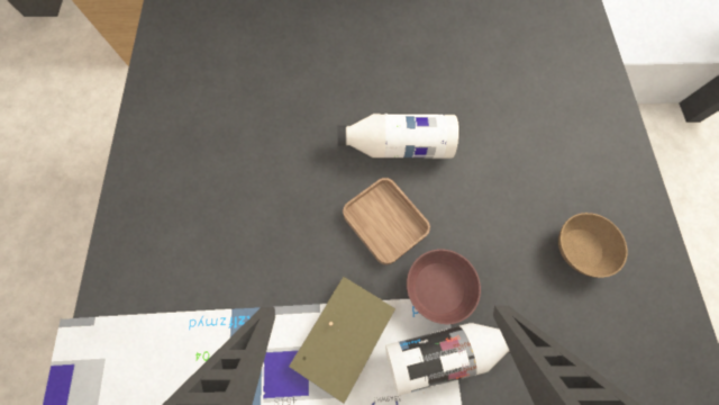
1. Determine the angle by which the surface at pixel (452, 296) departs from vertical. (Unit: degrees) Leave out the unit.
90
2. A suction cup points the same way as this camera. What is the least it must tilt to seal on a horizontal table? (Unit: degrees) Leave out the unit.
20
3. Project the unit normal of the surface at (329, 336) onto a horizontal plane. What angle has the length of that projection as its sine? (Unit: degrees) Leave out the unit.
0
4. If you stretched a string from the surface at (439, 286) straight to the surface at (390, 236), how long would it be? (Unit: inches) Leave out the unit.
3.6
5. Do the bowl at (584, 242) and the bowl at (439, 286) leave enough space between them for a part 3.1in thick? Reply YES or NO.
YES
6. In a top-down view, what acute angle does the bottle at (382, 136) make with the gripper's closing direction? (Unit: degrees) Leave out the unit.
1
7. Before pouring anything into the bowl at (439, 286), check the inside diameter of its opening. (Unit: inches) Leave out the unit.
3.5
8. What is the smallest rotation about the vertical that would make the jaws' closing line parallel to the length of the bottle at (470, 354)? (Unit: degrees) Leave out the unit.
13
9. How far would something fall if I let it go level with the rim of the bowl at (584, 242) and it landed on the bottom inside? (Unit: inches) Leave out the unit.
1.0
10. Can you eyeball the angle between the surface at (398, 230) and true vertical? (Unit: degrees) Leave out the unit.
90
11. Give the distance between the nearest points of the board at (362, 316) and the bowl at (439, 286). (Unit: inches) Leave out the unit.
0.8
